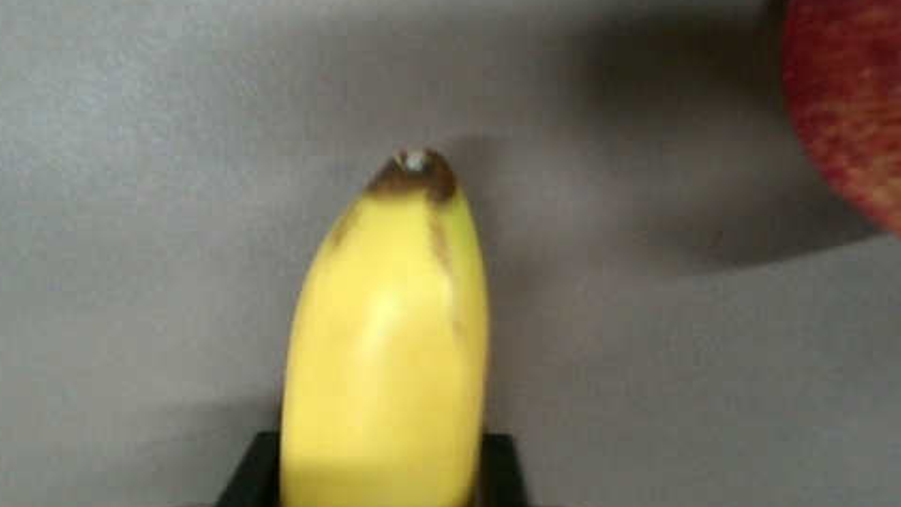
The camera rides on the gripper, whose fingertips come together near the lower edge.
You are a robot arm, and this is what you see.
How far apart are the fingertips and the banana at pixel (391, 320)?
57mm.
